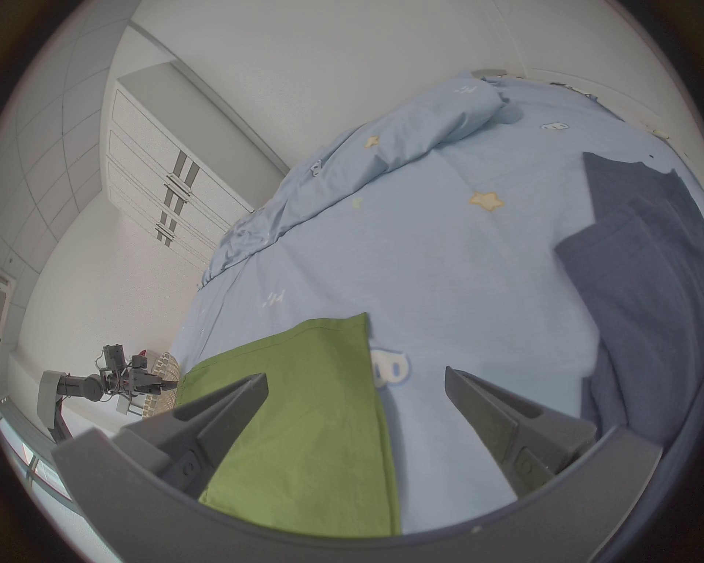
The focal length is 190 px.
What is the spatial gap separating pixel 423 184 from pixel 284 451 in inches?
13.78

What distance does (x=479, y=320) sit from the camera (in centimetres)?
11.7

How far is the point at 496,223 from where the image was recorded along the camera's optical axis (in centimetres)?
14.5

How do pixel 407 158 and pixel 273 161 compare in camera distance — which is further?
pixel 273 161

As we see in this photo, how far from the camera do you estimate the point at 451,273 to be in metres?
0.150

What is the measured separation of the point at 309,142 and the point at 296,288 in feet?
4.528

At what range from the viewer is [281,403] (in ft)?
0.552

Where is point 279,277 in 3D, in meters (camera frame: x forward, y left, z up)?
(0.343, 0.133, 0.008)

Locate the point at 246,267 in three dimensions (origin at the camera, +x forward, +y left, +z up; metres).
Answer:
(0.543, 0.325, 0.047)

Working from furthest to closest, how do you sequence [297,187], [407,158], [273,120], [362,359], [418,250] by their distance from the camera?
[273,120]
[297,187]
[407,158]
[418,250]
[362,359]

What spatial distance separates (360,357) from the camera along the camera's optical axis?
0.149 meters

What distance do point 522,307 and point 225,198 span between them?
1484 mm

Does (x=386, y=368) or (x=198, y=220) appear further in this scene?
(x=198, y=220)

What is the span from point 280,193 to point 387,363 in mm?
624

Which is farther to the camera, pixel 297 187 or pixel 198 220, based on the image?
pixel 198 220

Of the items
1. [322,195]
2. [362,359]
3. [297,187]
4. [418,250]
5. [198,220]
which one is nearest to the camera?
[362,359]

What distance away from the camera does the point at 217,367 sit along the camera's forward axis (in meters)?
0.294

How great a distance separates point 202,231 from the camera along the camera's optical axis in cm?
136.9

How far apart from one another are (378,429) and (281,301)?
23.3 cm

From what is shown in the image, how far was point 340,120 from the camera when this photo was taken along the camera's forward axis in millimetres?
1023

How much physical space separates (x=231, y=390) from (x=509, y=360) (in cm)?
15.2

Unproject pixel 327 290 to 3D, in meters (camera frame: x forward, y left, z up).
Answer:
(0.236, 0.029, -0.010)

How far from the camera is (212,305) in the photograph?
582 millimetres
